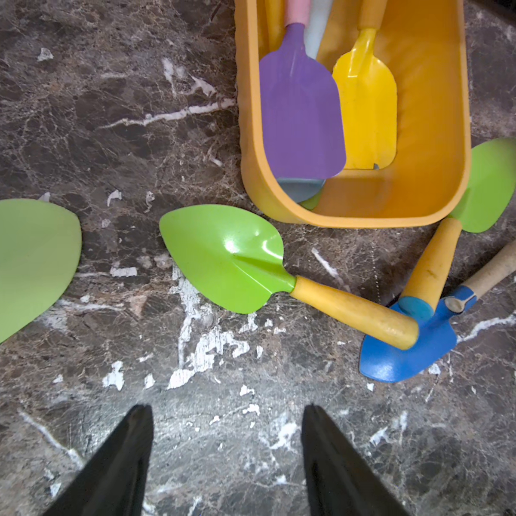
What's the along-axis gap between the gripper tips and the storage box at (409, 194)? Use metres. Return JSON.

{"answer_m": 0.159}

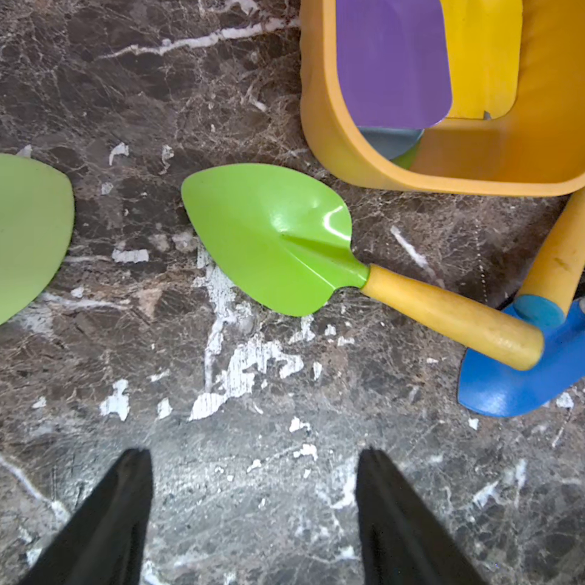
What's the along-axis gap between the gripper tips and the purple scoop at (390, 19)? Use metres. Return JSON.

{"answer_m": 0.173}

